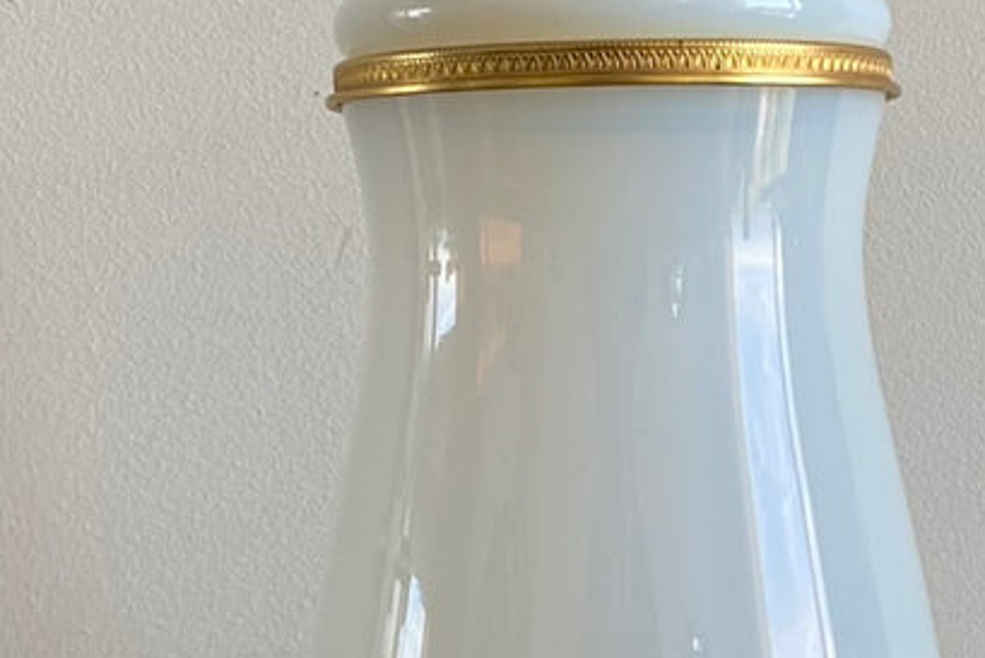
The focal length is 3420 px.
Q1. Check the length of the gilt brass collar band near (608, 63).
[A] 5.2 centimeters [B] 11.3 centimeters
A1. B

